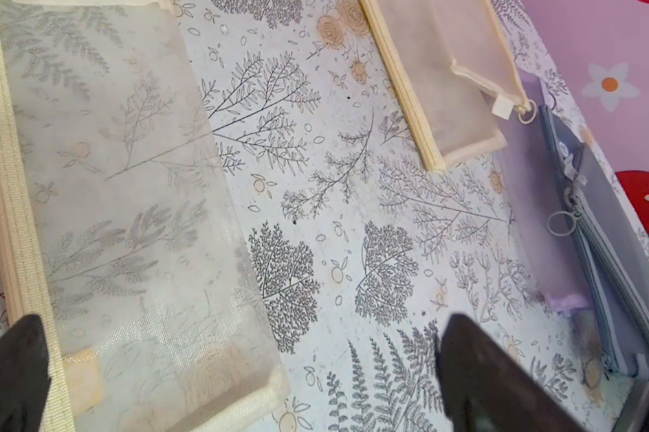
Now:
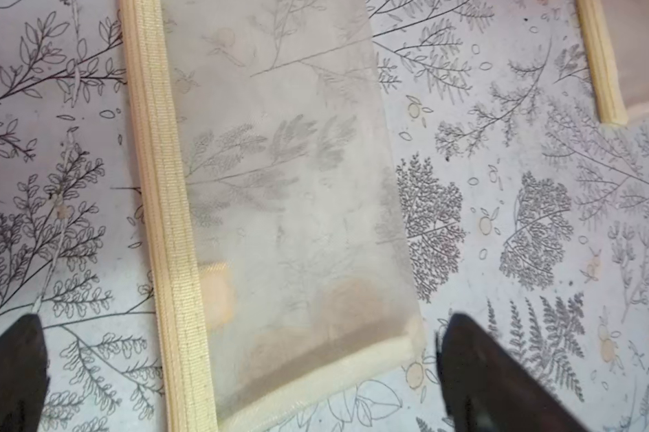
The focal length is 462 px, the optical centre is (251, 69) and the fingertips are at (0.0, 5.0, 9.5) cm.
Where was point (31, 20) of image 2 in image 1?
out of view
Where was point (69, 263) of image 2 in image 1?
out of view
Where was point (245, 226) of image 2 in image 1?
[109, 312]
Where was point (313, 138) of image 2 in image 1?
[169, 223]
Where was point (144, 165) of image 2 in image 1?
[6, 270]
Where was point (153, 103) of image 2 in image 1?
[13, 214]
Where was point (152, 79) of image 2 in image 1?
[11, 194]
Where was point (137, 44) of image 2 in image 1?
out of view
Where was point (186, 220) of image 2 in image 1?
[49, 313]
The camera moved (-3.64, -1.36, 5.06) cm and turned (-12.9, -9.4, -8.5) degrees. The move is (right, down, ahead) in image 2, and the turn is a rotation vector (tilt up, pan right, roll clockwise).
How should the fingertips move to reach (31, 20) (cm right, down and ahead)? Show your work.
Same point in image 1: out of view, so can't triangulate
Depth: about 16.3 cm
Right of the camera = (x - centre x) * depth / focal length = (31 - 251) * 16.3 / 462 = -7.8 cm
Down from the camera = (y - centre y) * depth / focal length = (20 - 69) * 16.3 / 462 = -1.7 cm
Offset = (right, down, depth) - fingertips = (-7.8, -1.7, 16.3) - (0.0, 5.0, 9.5) = (-7.8, -6.7, 6.8) cm
Would the fingertips close on that exact spot? no
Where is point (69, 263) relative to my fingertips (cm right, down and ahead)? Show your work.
Same point in image 1: out of view, so can't triangulate
Depth: about 15.6 cm
Right of the camera: about -6.1 cm
Down from the camera: about 6.1 cm
Offset = (right, down, depth) - fingertips = (-6.1, 6.1, 15.6) - (0.0, 5.0, 9.5) = (-6.1, 1.1, 6.1) cm
Would the fingertips close on that exact spot? no
